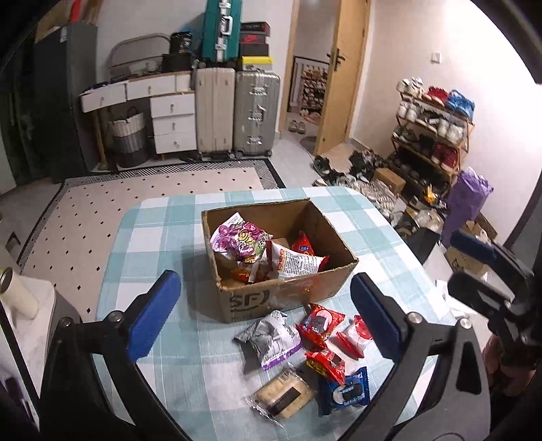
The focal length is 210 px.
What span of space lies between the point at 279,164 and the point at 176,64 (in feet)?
4.619

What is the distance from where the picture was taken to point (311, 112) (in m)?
3.727

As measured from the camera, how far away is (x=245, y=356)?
0.291 metres

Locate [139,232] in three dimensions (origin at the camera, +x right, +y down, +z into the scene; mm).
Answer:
(-335, 46, 479)

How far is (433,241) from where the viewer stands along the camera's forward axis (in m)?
1.003

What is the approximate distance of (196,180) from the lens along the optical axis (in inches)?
67.01

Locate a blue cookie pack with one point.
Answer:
(345, 390)

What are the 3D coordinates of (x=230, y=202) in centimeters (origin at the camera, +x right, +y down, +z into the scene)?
(-10.5, -3.7, 61.5)

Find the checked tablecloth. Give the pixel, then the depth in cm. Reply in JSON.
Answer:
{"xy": [163, 237], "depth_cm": 47.7}

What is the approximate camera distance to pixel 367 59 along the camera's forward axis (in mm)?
2056

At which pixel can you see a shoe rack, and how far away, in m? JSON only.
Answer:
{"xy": [433, 129], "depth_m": 1.220}

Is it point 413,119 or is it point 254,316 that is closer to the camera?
point 254,316

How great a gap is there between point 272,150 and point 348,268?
215.4 centimetres

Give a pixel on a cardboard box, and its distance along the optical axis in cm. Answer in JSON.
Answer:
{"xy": [287, 299], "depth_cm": 32.4}

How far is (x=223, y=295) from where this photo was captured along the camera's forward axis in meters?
0.270

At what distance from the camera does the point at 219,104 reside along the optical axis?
1651 millimetres

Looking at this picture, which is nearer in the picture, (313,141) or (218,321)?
(218,321)

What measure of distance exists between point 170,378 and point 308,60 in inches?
172.80

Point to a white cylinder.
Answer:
(17,291)

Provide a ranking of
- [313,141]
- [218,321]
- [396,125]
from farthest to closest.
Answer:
[313,141] → [396,125] → [218,321]

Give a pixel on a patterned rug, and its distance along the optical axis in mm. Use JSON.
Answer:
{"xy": [135, 193], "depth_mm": 1484}

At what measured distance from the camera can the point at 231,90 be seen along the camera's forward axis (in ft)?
5.227

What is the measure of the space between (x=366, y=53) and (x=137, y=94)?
2860mm
